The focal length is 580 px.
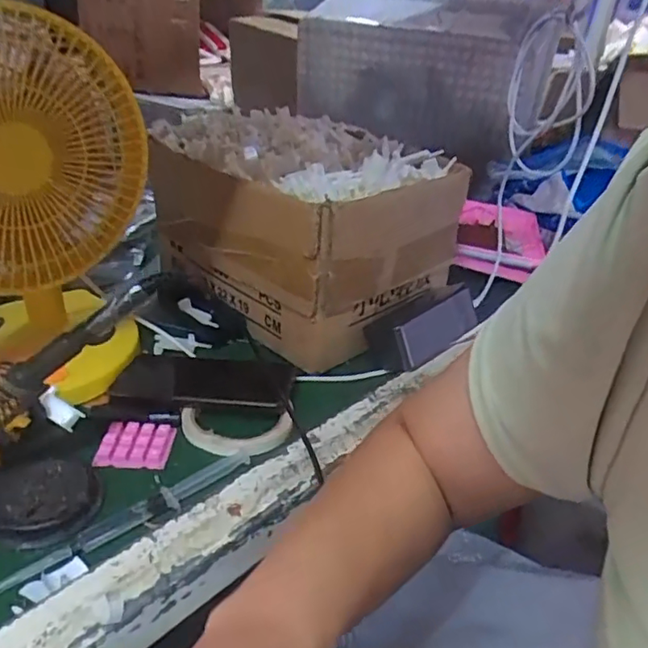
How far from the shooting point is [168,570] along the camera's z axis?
0.384 meters

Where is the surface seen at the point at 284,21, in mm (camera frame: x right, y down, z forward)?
(-102, -788, 1508)

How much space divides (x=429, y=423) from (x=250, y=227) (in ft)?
0.877

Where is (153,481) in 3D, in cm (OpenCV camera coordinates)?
(-13.7, 12.7, 46.6)

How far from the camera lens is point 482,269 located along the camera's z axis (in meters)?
0.765

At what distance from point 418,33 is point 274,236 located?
0.745 m

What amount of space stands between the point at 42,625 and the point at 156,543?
8.1 cm

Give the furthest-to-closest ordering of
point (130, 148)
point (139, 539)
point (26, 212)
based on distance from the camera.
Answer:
point (130, 148)
point (26, 212)
point (139, 539)

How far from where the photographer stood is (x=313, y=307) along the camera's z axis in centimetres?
55.5

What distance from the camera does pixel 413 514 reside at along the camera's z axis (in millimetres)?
355

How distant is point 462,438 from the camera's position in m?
0.380

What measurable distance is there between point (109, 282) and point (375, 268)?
332 millimetres

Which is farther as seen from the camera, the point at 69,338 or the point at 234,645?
the point at 69,338

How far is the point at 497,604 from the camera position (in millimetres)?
715

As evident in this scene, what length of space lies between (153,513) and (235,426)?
12.3 cm

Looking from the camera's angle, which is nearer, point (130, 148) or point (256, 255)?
point (130, 148)

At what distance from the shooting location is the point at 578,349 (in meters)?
0.253

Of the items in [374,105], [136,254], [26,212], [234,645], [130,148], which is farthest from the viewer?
[374,105]

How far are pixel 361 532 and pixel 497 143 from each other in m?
0.899

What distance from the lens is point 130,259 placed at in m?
0.742

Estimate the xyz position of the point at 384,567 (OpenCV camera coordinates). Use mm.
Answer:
(34, 138, 328)

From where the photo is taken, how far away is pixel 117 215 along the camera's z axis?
52.3cm

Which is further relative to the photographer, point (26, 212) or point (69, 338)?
point (26, 212)
